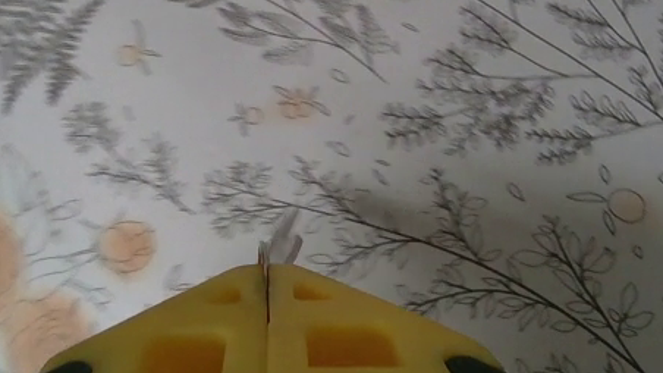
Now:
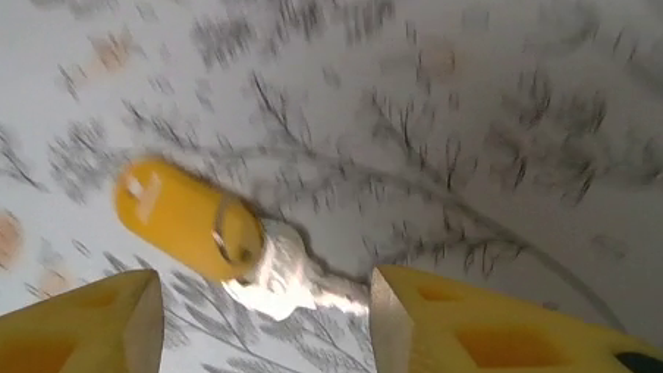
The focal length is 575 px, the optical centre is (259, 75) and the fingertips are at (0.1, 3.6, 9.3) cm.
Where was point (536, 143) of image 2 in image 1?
out of view
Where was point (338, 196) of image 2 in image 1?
[498, 308]
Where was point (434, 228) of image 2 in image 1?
[595, 372]
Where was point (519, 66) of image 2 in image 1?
out of view
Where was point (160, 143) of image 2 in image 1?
[324, 206]
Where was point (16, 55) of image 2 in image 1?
[195, 78]
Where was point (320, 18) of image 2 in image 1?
[515, 135]
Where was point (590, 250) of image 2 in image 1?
out of view
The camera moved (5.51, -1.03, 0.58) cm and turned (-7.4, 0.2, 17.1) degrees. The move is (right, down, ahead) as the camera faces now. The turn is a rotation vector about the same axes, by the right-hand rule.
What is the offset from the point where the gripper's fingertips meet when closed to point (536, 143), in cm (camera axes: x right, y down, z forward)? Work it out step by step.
In image 1: out of view, so can't triangulate
Estimated depth ≈ 13.9 cm
Right of the camera = (x - centre x) × depth / focal length = (536 - 259) × 13.9 / 575 = 6.7 cm
Down from the camera = (y - centre y) × depth / focal length = (143 - 75) × 13.9 / 575 = 1.6 cm
From the fingertips = (right, down, depth) - fingertips = (6.7, 1.6, 13.9) - (0.1, 3.6, 9.3) = (6.6, -2.0, 4.6) cm
Is that point where the fingertips would close? no
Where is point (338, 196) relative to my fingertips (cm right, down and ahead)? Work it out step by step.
In image 1: (498, 308)
Lens distortion: small
Without the rotation = (498, 308) rotated by (7.4, -0.2, -17.1) degrees = (533, 150)
Shift in x = 533 - 338 = 195 px
Pixels from centre = 533 - 259 = 274 px
Depth = (focal length × move right - pixels from centre × move ahead) / shift = (575 × 5.51 - 274 × 0.58) / 195 = (3168.25 - 158.92) / 195 = 3009.33 / 195 = 15.4 cm
Right of the camera = (x - centre x) × depth / focal length = (338 - 259) × 15.4 / 575 = 2.1 cm
Down from the camera = (y - centre y) × depth / focal length = (196 - 75) × 15.4 / 575 = 3.2 cm
From the fingertips = (right, down, depth) - fingertips = (2.1, 3.2, 15.4) - (0.1, 3.6, 9.3) = (2.0, -0.4, 6.1) cm
Is that point where the fingertips would close? no
